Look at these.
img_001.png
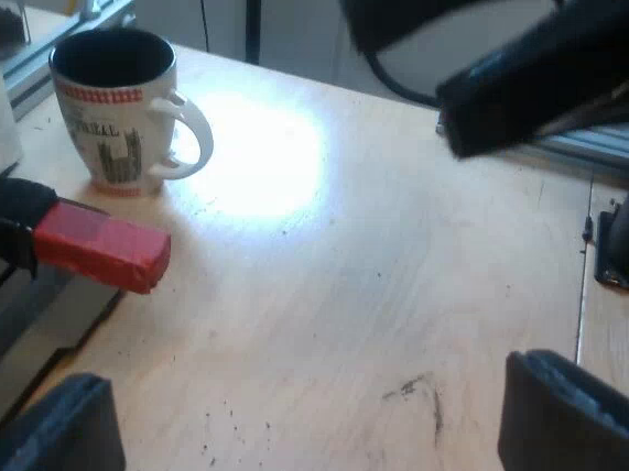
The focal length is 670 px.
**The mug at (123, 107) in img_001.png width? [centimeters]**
7.8 cm

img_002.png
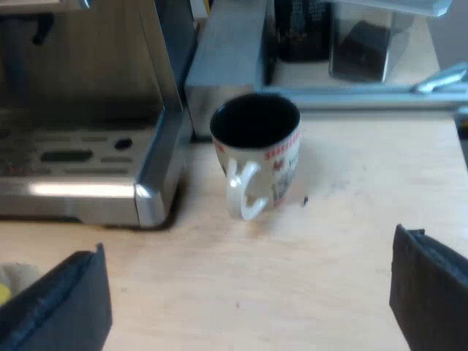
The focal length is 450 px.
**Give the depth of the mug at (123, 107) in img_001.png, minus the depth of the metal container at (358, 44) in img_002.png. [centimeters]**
-14.8 cm

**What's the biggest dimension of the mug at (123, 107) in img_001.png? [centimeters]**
11.2 cm

